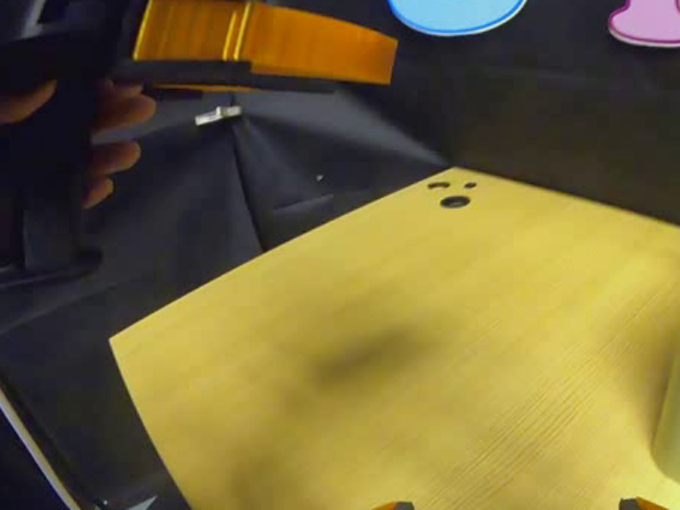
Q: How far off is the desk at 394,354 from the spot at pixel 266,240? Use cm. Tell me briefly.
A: As the crow flies, the spot at pixel 266,240 to the desk at 394,354 is 64.3 centimeters.
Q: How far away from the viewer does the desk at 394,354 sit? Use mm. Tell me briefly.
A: The desk at 394,354 lies at roughly 485 millimeters from the camera.
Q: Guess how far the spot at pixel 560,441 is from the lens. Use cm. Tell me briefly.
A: In this image, the depth of the spot at pixel 560,441 is roughly 32.9 centimeters.
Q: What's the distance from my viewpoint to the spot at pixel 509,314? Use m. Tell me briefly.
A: Along the camera's viewing axis, the spot at pixel 509,314 is 0.499 meters out.
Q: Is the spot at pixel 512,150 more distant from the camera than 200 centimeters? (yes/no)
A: no
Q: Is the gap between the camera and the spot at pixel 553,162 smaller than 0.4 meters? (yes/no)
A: no
